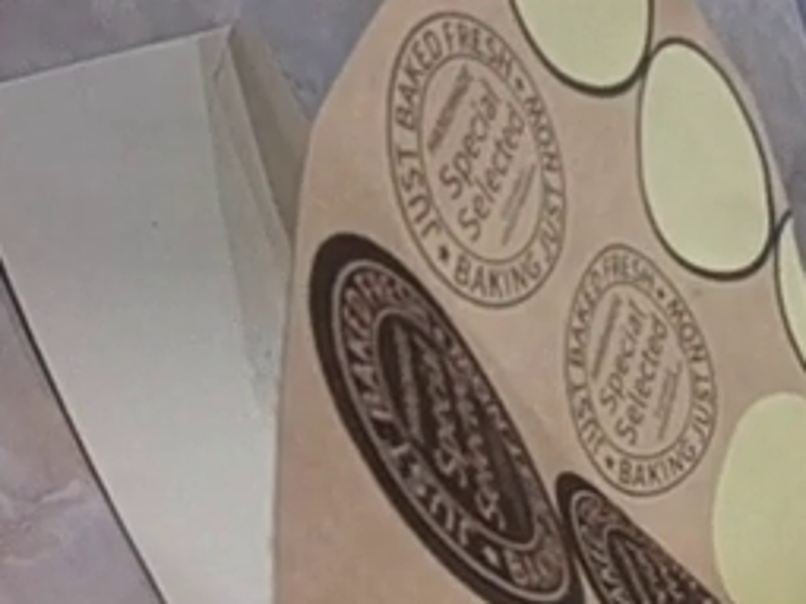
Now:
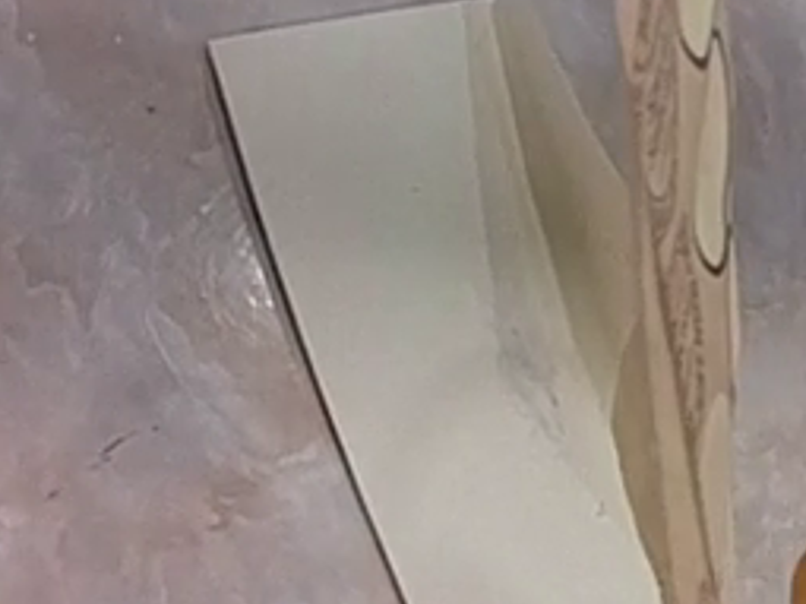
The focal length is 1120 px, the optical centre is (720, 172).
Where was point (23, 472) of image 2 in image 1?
out of view
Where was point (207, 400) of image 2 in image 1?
out of view
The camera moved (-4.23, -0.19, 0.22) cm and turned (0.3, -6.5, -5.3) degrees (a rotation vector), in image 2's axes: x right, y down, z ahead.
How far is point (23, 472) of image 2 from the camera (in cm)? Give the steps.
In image 1: out of view, so can't triangulate
Depth by eye ≈ 20.2 cm
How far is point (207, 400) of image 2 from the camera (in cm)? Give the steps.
In image 1: out of view, so can't triangulate
Depth by eye ≈ 24.4 cm
